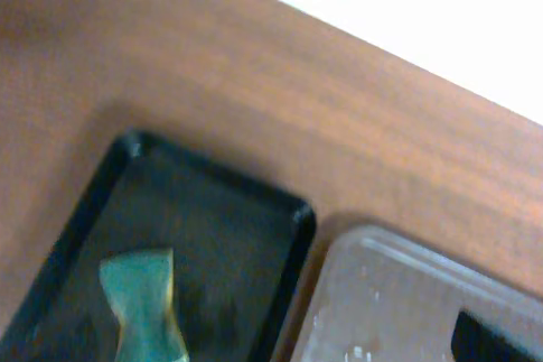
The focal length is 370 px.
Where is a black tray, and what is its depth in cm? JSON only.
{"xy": [166, 200], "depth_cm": 33.5}
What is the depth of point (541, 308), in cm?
39.8
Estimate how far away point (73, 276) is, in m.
0.301
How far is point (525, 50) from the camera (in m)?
0.395
